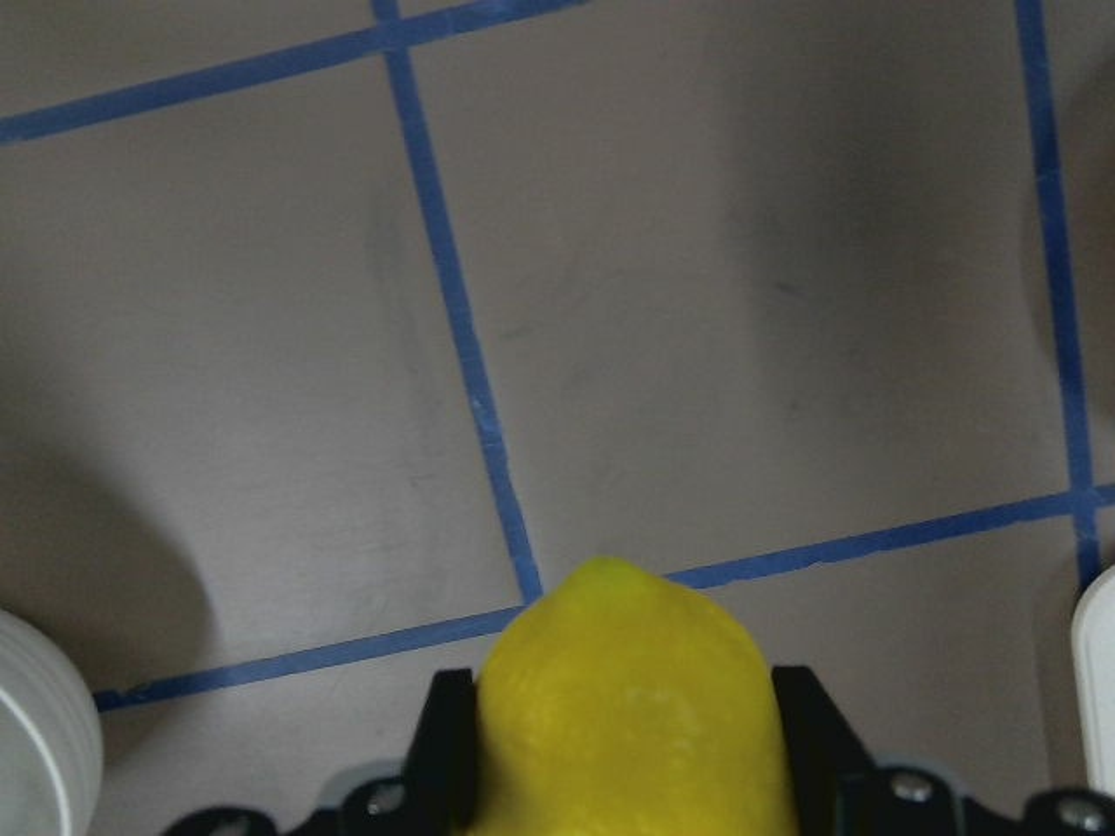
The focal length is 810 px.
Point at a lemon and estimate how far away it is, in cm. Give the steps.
Pixel: (629, 709)
Endpoints: (478, 696), (774, 696)
Apparent size = 774 - 478 = 296 px
True size ~ 5.2 cm
Distance from the camera = focal length * true size / apparent size = 810 * 5.2 / 296 = 14.2 cm
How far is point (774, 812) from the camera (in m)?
0.13
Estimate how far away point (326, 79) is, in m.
0.31
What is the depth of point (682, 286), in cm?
32.2
